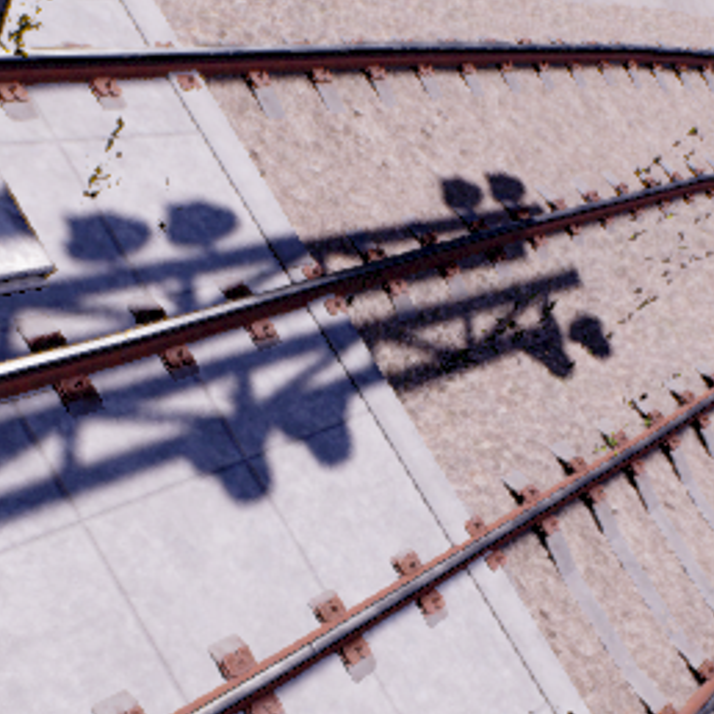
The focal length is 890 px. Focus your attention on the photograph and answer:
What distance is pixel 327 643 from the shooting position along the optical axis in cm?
506

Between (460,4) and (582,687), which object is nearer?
(582,687)

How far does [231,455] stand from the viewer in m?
5.71

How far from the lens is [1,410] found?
4.97 meters

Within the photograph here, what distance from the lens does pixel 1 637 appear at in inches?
166

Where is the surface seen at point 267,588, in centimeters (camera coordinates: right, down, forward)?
(-56, 144, 528)

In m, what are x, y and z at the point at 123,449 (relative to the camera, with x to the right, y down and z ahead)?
(-1.40, 0.58, 5.27)

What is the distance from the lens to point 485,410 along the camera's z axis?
7.67 meters

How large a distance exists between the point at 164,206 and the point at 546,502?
3.61 meters

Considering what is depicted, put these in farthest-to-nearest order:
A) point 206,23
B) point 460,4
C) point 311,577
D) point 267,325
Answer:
1. point 460,4
2. point 206,23
3. point 267,325
4. point 311,577

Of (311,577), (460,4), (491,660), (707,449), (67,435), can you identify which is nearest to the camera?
(67,435)

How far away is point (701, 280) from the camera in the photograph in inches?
457

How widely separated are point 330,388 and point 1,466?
2.53m

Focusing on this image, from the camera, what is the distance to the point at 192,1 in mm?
8286

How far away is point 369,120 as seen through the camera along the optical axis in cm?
891

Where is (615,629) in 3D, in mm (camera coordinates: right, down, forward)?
(2125, 2248, 7022)

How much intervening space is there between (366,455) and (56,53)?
342 cm

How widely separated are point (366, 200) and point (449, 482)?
2720mm

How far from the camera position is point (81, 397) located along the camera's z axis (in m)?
5.28

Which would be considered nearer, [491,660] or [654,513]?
[491,660]

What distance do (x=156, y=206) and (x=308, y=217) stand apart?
4.68 ft

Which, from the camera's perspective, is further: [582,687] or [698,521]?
[698,521]

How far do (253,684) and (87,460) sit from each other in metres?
1.62
